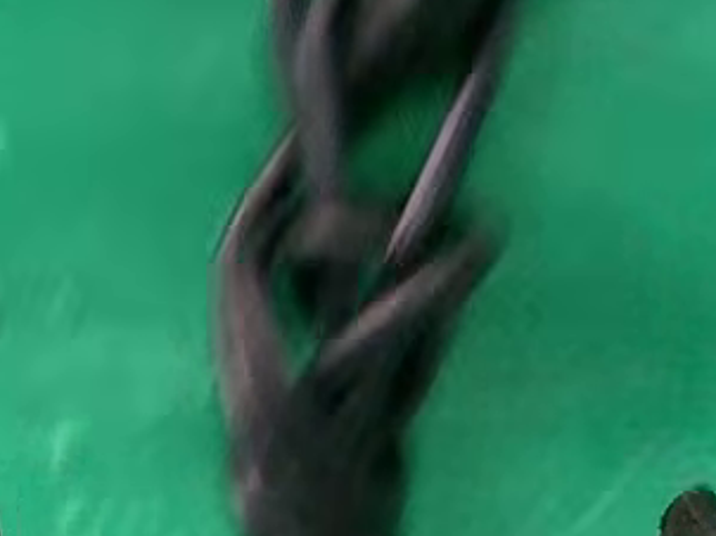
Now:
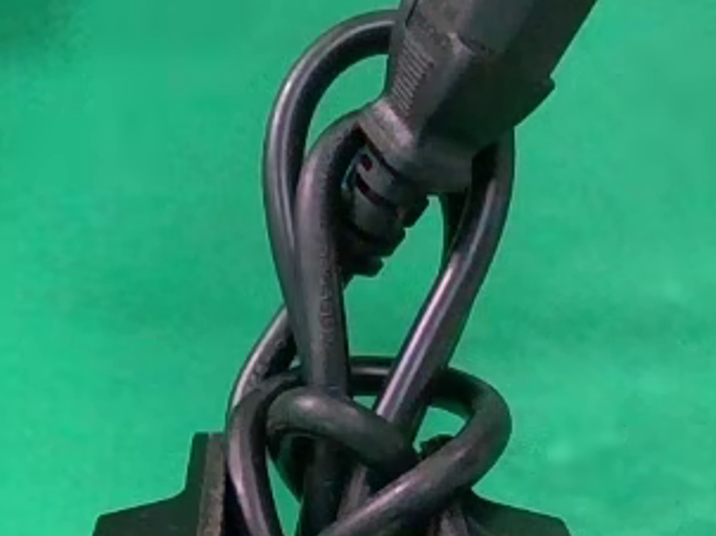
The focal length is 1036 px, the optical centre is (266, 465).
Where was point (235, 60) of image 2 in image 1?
out of view
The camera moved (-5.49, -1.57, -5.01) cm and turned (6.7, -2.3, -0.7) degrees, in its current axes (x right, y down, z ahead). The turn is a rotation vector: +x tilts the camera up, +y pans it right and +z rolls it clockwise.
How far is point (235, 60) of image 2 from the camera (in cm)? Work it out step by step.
In image 1: out of view, so can't triangulate
Depth ≈ 25.2 cm
